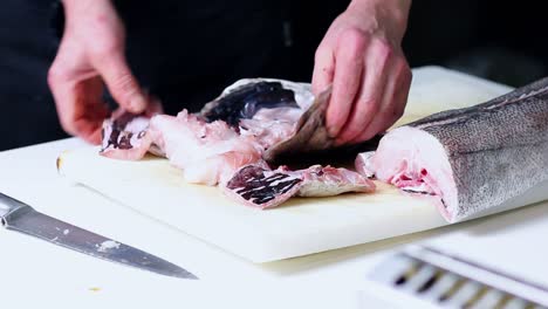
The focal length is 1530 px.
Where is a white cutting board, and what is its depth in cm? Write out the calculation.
Pixel: (293, 214)
Opposite edges: (61, 172), (507, 88)
Apparent span = sqrt((507 - 61)**2 + (172 - 88)**2) = 454 px
Physical span ~ 41.4 cm
Distance from the camera = focal length * physical span / apparent span = 1530 * 41.4 / 454 = 139.5 cm
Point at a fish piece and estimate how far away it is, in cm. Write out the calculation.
Pixel: (292, 184)
Opposite edges: (224, 187), (370, 180)
Apparent span = sqrt((370 - 224)**2 + (187 - 180)**2) = 146 px
Physical span ~ 13.4 cm
Distance from the camera = focal length * physical span / apparent span = 1530 * 13.4 / 146 = 140.4 cm
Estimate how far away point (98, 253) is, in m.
1.352
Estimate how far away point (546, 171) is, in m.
1.451
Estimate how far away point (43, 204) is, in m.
1.467
